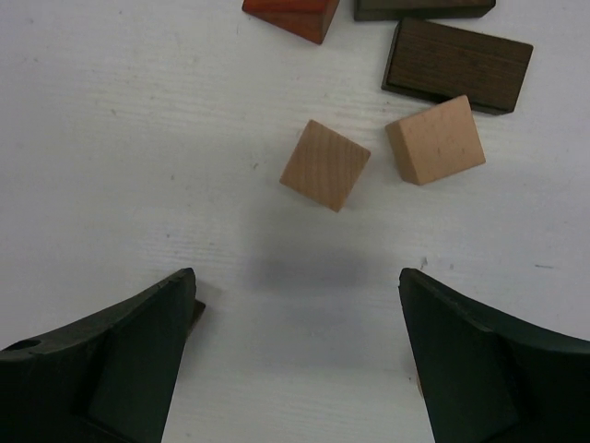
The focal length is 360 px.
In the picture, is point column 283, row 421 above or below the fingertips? below
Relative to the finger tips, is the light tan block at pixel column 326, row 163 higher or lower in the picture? higher
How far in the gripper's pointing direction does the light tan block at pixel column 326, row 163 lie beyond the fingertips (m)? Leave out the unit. 0.036
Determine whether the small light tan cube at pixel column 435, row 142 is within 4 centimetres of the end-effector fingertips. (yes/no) no
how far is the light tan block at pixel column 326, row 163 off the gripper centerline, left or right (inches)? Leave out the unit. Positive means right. +0.5
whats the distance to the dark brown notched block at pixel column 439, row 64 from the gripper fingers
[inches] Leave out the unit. 4.3
